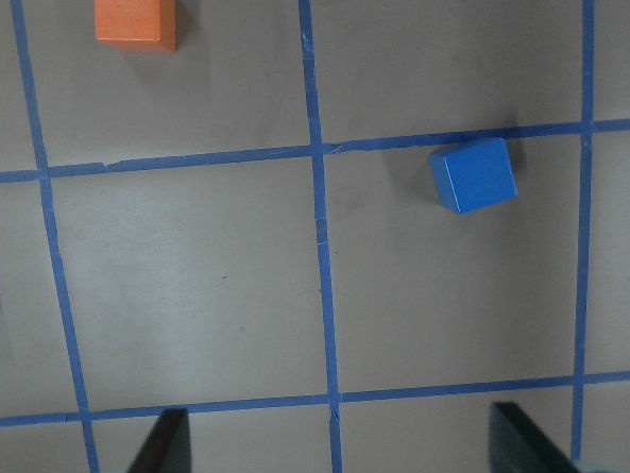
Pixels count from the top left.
required end effector move to reach the orange block at (133, 12) = Left by 0.14 metres / up by 0.20 metres / forward by 0.23 metres.
